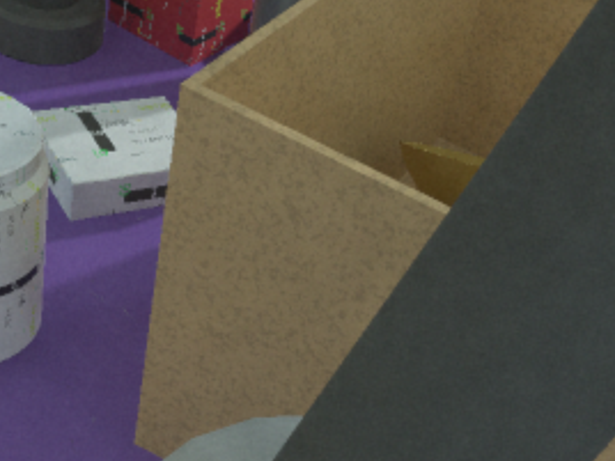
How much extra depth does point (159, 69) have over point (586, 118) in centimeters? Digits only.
67.0
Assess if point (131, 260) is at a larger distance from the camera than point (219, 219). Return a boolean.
true
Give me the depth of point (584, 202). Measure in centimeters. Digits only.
26.9
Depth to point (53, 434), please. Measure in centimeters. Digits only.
66.1
